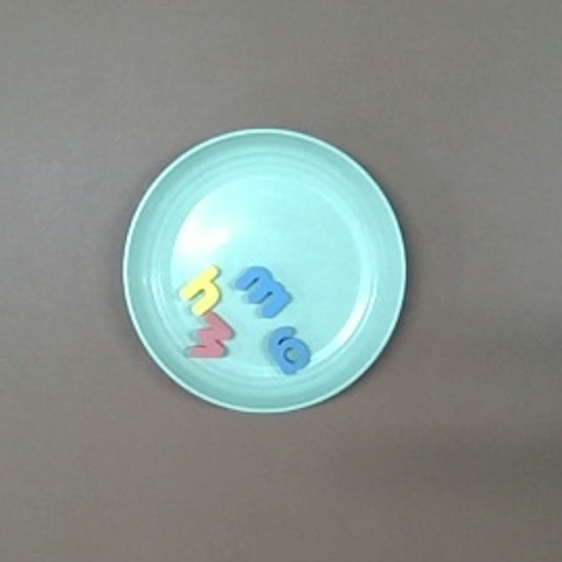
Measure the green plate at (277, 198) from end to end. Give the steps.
Real span ≈ 20.0 cm
Opposite edges: (265, 130), (265, 413)
Span in the image = 413 - 130 = 283 px
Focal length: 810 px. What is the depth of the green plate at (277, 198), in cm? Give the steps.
Depth = focal length * real span / span in the image = 810 * 20.0 / 283 = 57.2 cm
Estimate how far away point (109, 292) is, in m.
0.601
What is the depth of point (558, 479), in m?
0.607
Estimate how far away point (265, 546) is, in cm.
62.2
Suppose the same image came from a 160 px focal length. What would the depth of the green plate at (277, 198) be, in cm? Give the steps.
Depth = focal length * real span / span in the image = 160 * 20.0 / 283 = 11.3 cm
